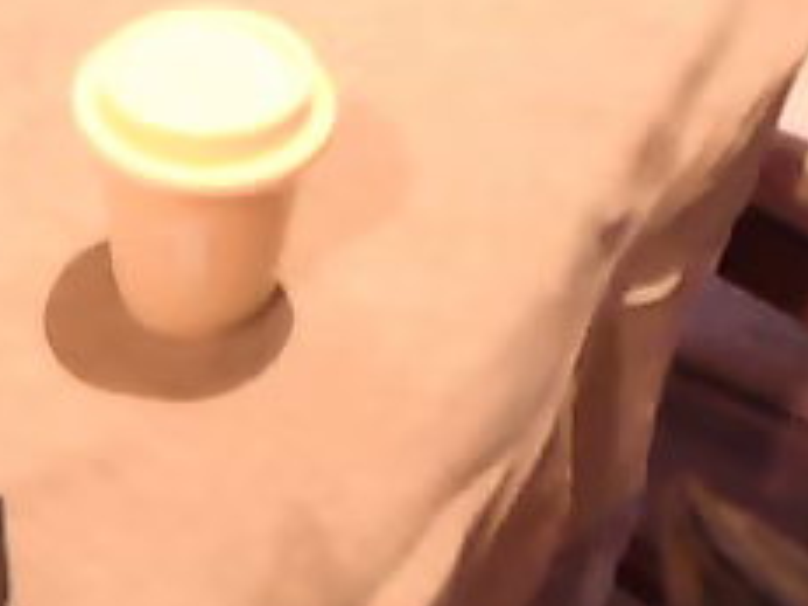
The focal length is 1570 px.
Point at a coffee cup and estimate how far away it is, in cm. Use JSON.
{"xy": [204, 106], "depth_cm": 21.1}
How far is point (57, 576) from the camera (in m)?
0.20
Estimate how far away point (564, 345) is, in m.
0.26
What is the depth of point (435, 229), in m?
0.26
